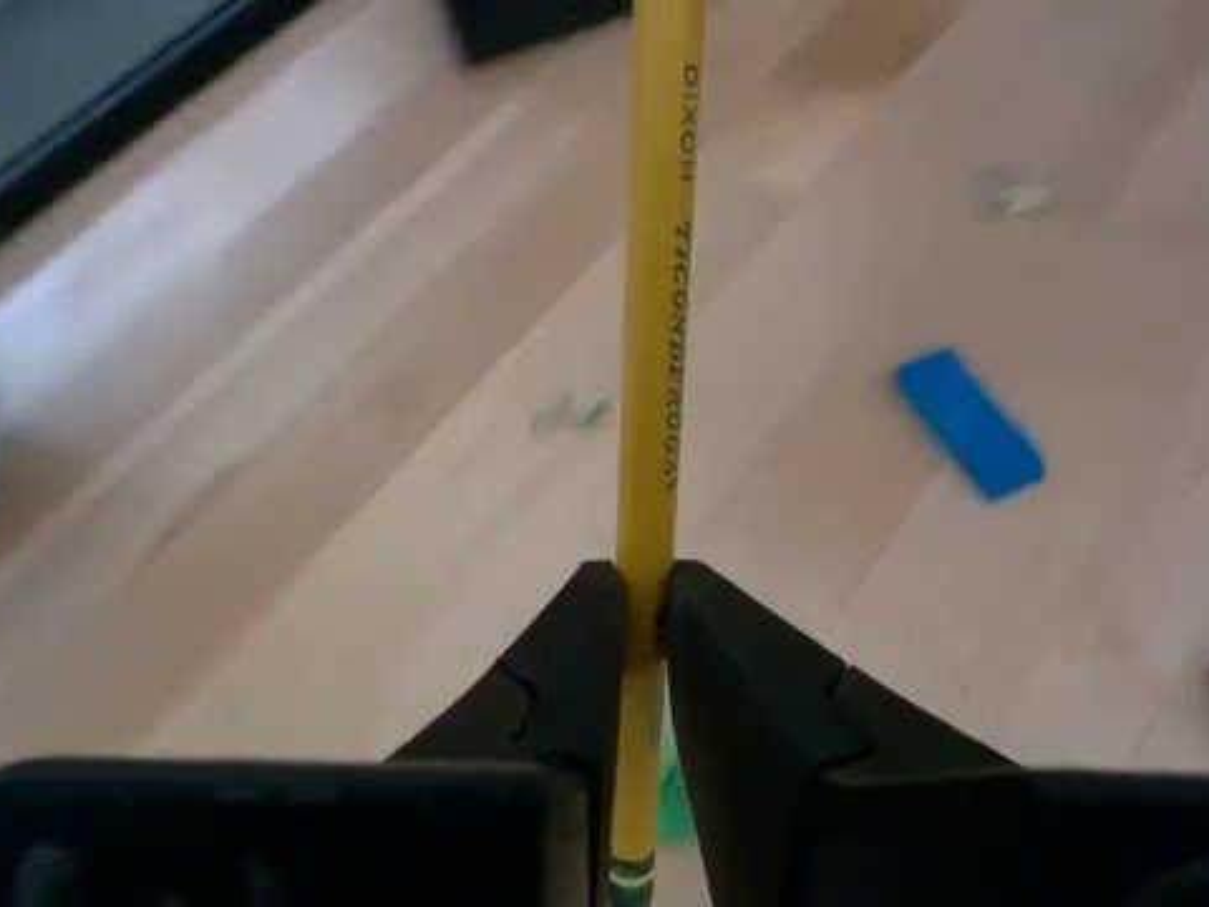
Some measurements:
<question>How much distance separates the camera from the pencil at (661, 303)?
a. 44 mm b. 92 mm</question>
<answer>b. 92 mm</answer>
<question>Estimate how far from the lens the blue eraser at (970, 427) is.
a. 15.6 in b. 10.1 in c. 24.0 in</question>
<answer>b. 10.1 in</answer>
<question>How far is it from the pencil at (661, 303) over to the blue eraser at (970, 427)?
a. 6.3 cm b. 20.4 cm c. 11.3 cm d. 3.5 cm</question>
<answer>b. 20.4 cm</answer>
